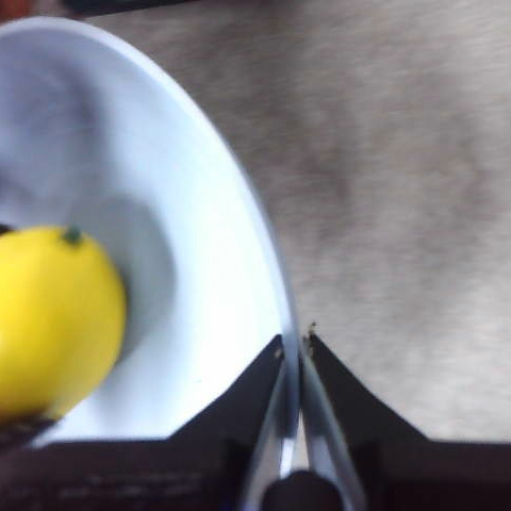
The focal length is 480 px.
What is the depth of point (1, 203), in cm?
19.2
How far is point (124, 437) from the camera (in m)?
0.181
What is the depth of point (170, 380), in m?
0.173
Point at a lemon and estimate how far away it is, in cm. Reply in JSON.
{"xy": [36, 298], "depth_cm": 15.6}
